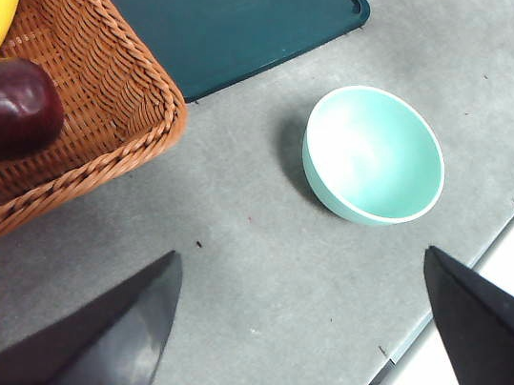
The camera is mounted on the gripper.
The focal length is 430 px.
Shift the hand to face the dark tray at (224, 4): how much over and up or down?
I'd say 3 in left and 2 in up.
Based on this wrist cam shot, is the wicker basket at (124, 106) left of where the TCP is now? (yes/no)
Yes
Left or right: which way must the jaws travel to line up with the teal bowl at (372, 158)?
I'm going with right.
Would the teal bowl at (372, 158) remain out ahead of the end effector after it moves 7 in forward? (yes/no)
Yes
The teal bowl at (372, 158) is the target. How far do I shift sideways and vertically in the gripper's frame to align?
Aligning the claw with the teal bowl at (372, 158) in the tool frame takes 2 in right and 3 in down.
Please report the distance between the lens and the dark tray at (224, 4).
The camera is 17 in from the dark tray at (224, 4).
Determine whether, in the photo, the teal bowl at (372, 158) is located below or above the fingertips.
In the photo, the teal bowl at (372, 158) is above the fingertips.
